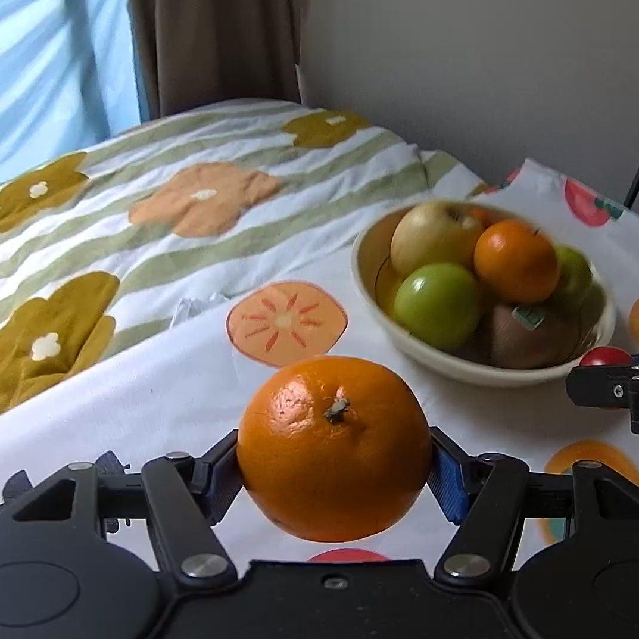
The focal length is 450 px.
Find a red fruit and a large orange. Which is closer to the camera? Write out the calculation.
Red fruit: pixel (603, 355), depth ≈ 18.3 cm
Large orange: pixel (335, 452), depth ≈ 11.1 cm
Comparison: 11.1 < 18.3
Closer: large orange
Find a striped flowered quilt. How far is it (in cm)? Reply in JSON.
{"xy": [80, 258], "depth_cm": 66.3}
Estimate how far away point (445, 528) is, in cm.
21.2
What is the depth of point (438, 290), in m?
0.257
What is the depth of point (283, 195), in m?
0.798
